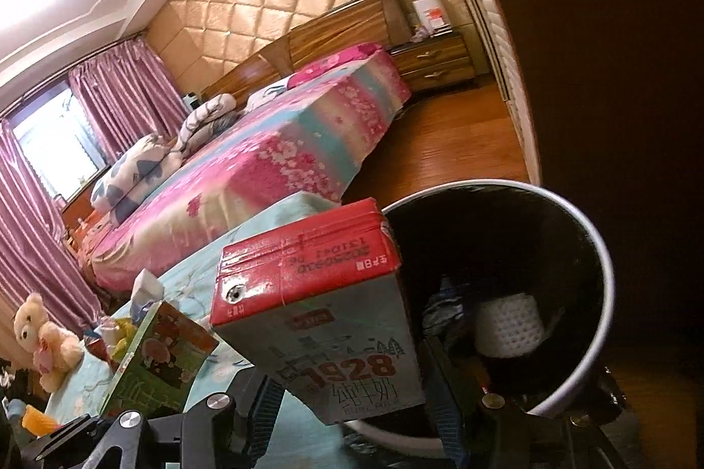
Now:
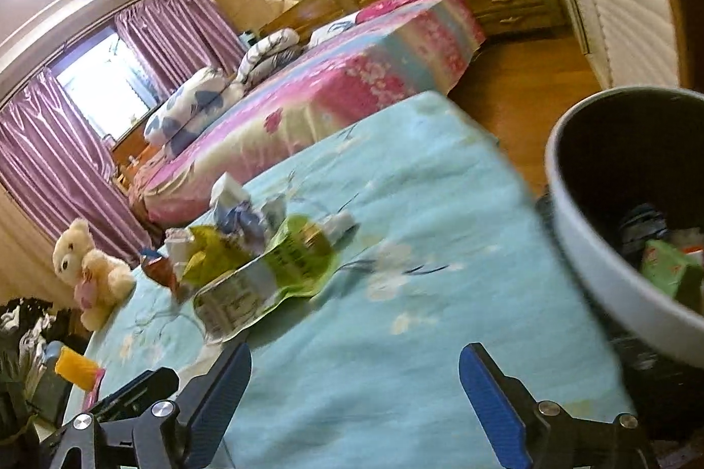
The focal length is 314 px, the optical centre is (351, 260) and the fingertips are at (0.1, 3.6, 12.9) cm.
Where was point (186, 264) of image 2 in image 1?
[115, 347]
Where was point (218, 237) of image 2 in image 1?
[134, 328]
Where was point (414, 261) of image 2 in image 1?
[238, 357]
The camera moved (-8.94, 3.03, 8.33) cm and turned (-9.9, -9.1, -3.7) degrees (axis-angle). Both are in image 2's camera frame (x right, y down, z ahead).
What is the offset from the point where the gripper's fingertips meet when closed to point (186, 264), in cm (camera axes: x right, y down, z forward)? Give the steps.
Match in image 1: (115, 347)
Lens distortion: too large to triangulate
Depth ≈ 26.1 cm
Right of the camera ≈ -15.2 cm
Down from the camera ≈ 0.4 cm
From the fingertips = (right, down, depth) - fingertips = (-15.2, 0.4, 26.1) - (0.1, 3.6, 12.9) = (-15.3, -3.2, 13.2) cm
Would closing now pinch that exact spot? no
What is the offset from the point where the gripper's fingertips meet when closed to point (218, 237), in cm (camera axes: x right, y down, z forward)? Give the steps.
Match in image 1: (134, 328)
Lens distortion: too large to triangulate
Depth ≈ 25.7 cm
Right of the camera ≈ -11.7 cm
Down from the camera ≈ -2.1 cm
From the fingertips = (right, down, depth) - fingertips = (-11.7, -2.1, 25.7) - (0.1, 3.6, 12.9) = (-11.8, -5.7, 12.8) cm
Would closing now pinch that exact spot? no
